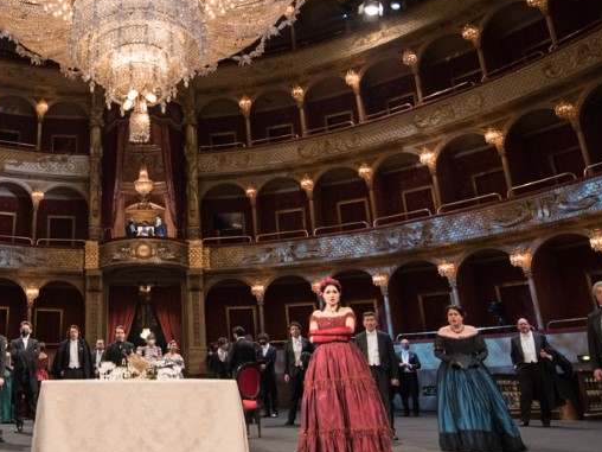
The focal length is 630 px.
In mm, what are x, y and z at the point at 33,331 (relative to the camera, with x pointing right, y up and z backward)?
(-9049, -3608, -19957)

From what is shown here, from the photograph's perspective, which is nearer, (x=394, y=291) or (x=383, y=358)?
(x=383, y=358)

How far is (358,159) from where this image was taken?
818 inches

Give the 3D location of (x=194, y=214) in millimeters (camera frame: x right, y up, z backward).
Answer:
(-3715, 413, -21050)

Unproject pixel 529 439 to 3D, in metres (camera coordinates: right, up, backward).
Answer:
(2.68, -2.66, -9.15)

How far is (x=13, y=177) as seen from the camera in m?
19.7

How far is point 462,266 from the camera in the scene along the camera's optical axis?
19.5 meters

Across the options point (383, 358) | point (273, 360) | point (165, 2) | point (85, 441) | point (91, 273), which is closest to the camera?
point (85, 441)

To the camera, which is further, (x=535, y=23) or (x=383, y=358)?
(x=535, y=23)

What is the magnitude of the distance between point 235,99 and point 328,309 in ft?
55.9

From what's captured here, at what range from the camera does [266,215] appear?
74.6 ft

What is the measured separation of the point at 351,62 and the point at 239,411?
18115 millimetres

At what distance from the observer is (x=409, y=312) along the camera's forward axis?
20745 mm

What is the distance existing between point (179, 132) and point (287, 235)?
17.1 ft

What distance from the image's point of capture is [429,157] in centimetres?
1975

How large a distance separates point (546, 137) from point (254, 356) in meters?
11.9

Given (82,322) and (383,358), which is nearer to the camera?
(383,358)

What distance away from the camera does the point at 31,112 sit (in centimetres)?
2148

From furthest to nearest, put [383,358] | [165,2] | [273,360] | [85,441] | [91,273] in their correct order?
[91,273], [273,360], [383,358], [165,2], [85,441]

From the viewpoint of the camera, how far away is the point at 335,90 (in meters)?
22.9

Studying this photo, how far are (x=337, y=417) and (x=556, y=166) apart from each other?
15.2 metres

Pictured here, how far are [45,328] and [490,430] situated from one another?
16495 mm

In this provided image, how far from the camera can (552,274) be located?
19003 millimetres
